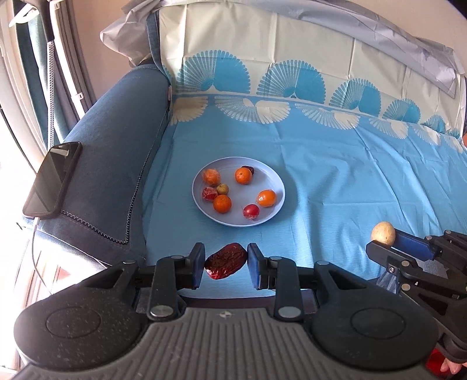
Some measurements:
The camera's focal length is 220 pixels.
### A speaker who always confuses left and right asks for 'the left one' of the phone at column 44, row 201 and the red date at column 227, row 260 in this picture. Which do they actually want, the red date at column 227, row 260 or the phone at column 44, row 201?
the red date

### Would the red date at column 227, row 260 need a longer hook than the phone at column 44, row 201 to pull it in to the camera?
no

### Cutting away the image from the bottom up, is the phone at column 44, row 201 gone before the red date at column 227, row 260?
no

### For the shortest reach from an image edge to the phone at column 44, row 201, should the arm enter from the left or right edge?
left

